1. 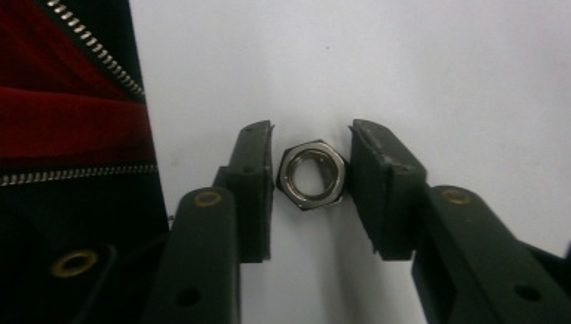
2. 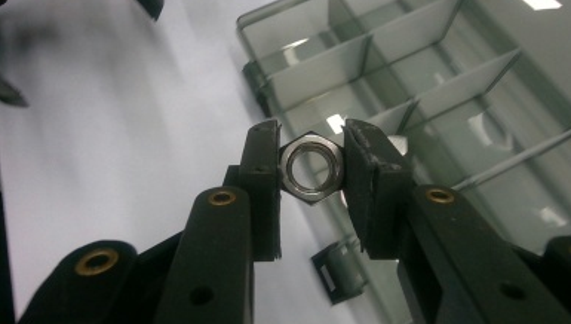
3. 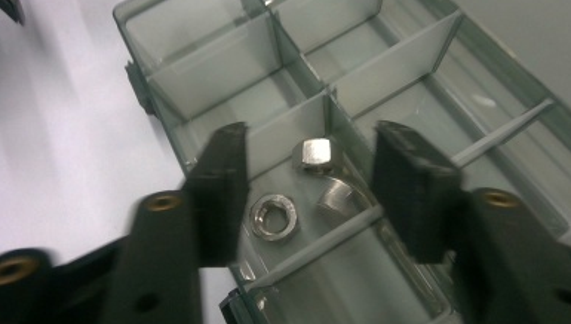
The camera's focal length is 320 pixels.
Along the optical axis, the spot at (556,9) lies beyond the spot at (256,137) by 0.041 meters.
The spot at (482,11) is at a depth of 0.175 meters.
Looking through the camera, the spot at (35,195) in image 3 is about 0.176 meters away.
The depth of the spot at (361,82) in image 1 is 0.112 meters.
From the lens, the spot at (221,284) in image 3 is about 0.148 meters away.
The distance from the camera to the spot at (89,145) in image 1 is 0.128 meters.
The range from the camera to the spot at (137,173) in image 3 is 0.172 meters.
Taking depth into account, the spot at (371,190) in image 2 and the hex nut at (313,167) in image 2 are 0.122 meters apart.
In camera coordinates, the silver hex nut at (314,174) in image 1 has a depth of 0.104 meters.
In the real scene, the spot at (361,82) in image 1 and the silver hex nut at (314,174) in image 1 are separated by 0.037 meters, point to point.
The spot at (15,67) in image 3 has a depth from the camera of 0.209 meters.
